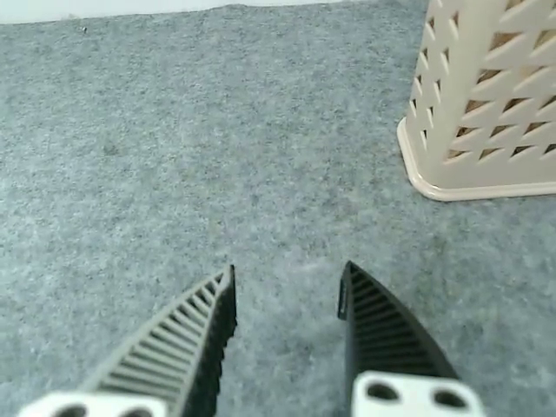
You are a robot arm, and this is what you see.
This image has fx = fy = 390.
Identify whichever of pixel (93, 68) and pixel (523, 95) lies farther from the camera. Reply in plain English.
Of pixel (93, 68) and pixel (523, 95), the one sitting further away is pixel (93, 68).

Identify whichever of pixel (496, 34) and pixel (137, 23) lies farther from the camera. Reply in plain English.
Of pixel (496, 34) and pixel (137, 23), the one sitting further away is pixel (137, 23).

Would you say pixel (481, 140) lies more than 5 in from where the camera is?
Yes.

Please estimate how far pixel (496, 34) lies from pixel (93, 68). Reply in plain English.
The distance of pixel (496, 34) from pixel (93, 68) is about 12.6 in.

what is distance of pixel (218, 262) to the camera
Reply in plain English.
The picture puts pixel (218, 262) at a depth of 8.4 in.

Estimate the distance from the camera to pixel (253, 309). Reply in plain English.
Relative to the camera, pixel (253, 309) sits at a depth of 7.7 in.

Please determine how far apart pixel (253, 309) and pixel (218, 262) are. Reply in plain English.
Straight-line distance, pixel (253, 309) to pixel (218, 262): 1.4 in.

